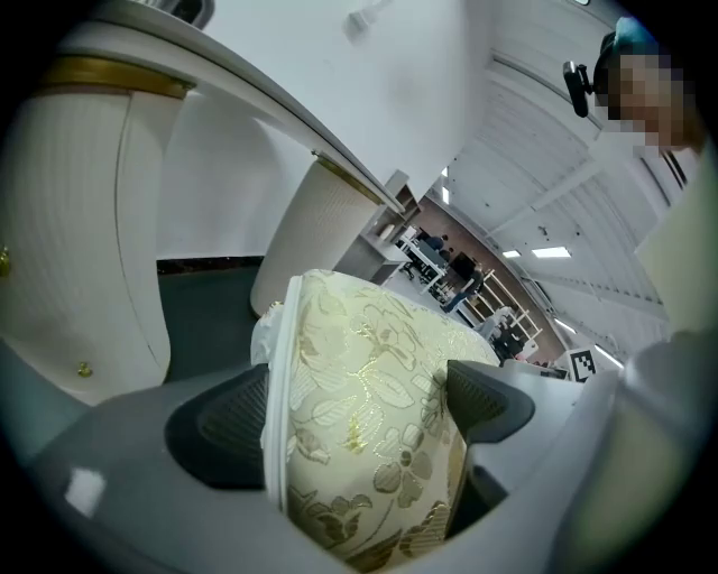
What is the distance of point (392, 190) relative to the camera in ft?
4.120
